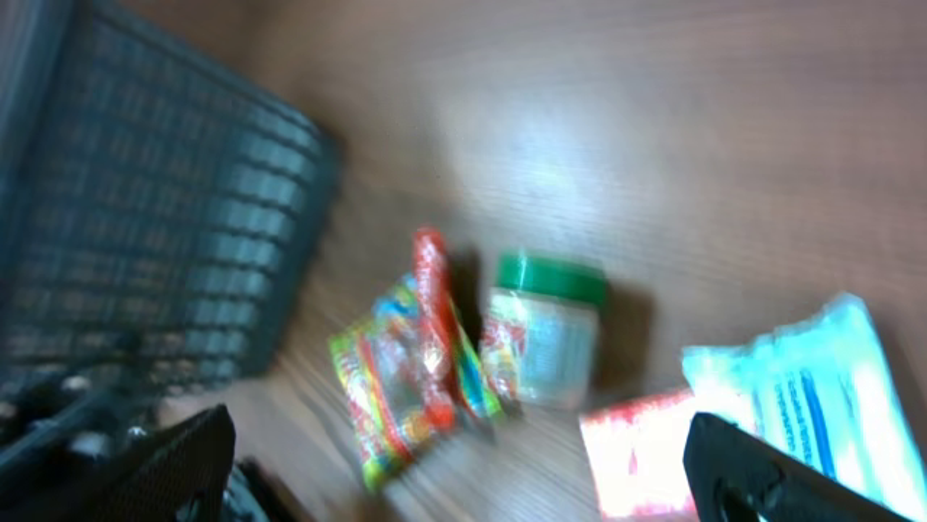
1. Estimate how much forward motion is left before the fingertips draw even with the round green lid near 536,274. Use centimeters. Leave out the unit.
17.2
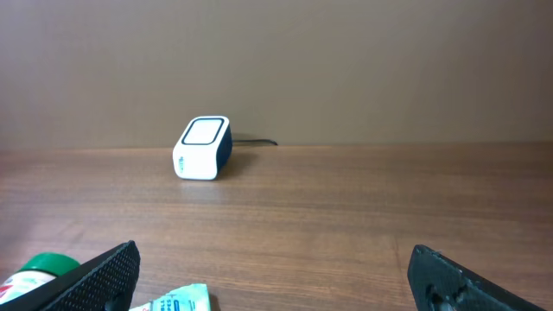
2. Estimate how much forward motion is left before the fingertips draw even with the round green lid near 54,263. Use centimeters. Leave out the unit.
13.2
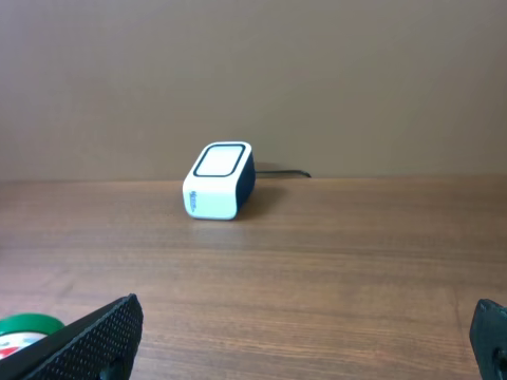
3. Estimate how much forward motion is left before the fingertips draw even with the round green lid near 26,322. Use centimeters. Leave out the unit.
13.2
